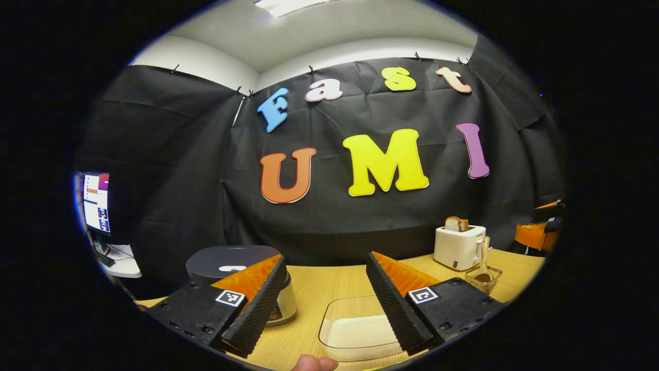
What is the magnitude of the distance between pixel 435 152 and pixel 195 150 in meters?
1.221

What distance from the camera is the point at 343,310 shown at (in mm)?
300

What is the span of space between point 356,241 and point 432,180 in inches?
15.89

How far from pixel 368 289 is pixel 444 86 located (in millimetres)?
1058

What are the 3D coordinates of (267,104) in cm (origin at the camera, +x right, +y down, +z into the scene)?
(-39.9, -62.3, 89.4)

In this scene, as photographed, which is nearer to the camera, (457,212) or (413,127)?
(457,212)

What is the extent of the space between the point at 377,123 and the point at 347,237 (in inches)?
21.93

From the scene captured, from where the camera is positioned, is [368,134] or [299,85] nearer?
[368,134]

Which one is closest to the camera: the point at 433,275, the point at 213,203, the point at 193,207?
the point at 433,275

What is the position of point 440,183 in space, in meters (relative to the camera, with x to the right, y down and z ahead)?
(0.432, -0.021, 0.520)

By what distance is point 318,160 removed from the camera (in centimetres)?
72.4

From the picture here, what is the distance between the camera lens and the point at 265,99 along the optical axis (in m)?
0.918

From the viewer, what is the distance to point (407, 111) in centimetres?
59.2

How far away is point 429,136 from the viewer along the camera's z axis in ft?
1.801

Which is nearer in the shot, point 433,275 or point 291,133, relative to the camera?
point 433,275

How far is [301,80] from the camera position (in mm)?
842

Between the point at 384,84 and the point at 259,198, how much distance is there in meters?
0.913

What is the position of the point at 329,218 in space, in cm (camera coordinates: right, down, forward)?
(0.6, 13.7, 63.9)

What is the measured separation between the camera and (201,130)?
2.343ft

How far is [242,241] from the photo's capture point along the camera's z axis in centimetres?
77.2

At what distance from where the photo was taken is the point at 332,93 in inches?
29.32

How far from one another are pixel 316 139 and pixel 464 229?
2.465 ft

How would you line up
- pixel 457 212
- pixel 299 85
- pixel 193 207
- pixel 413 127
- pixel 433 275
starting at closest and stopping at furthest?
pixel 433 275 < pixel 457 212 < pixel 413 127 < pixel 193 207 < pixel 299 85
